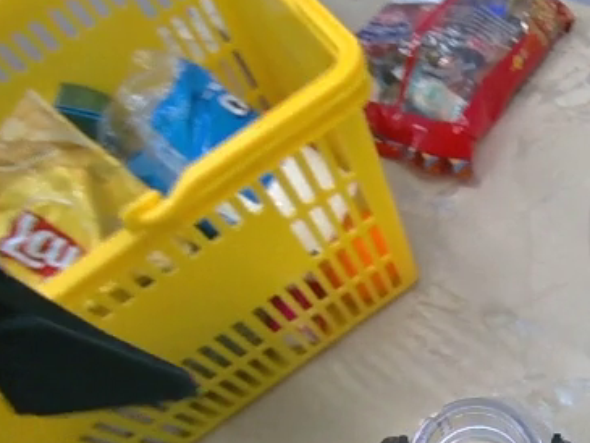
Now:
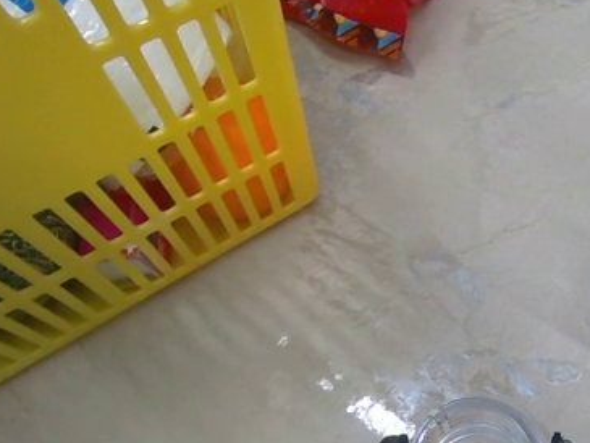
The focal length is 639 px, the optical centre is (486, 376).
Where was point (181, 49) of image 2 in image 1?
[330, 208]
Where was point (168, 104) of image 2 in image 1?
[324, 238]
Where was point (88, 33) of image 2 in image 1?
[284, 210]
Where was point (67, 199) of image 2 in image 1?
[269, 300]
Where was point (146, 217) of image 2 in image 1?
[310, 305]
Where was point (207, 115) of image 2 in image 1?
[345, 240]
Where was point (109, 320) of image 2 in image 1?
[289, 374]
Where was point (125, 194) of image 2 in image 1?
[299, 292]
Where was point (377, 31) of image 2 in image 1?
[452, 160]
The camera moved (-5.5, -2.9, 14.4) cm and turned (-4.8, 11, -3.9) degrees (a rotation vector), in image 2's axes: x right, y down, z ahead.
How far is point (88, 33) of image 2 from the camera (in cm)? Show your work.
Match in image 1: (284, 210)
Lens distortion: too large to triangulate
Depth by eye ≈ 22.2 cm
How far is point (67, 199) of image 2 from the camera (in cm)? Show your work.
Match in image 1: (269, 300)
Lens distortion: too large to triangulate
Depth by eye ≈ 27.6 cm
